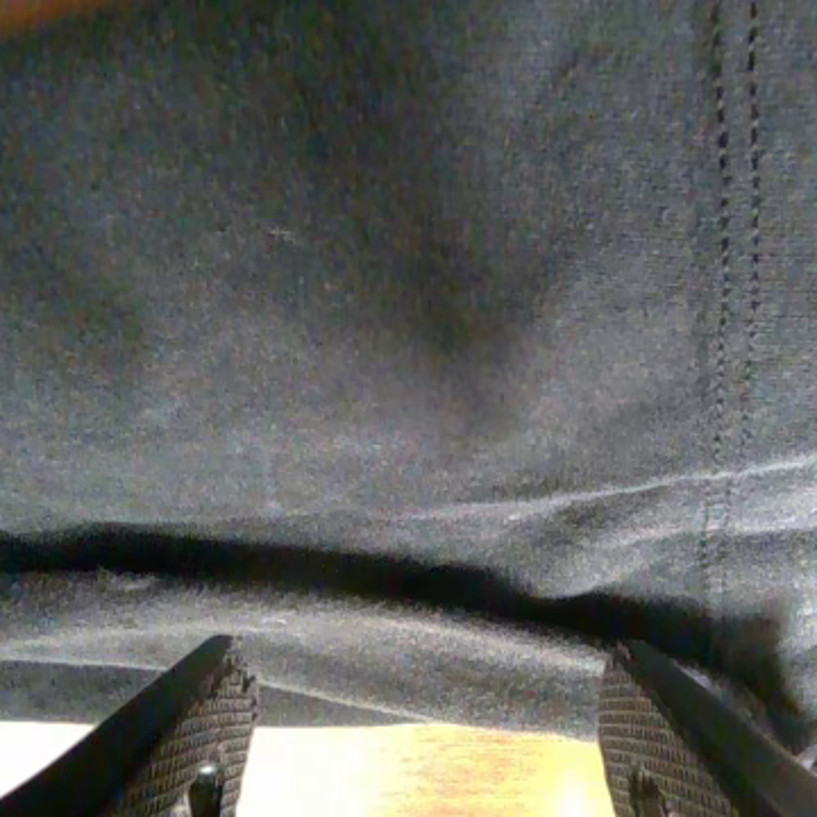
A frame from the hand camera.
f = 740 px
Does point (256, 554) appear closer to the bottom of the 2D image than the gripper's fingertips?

No.

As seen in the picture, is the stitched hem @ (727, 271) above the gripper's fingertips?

Yes.

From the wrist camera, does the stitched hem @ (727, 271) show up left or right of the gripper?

I'm going with right.

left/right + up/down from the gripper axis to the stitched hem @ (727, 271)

Move the gripper 3.9 cm right and 4.8 cm up.

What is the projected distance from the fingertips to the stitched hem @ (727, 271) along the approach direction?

2.2 cm more.

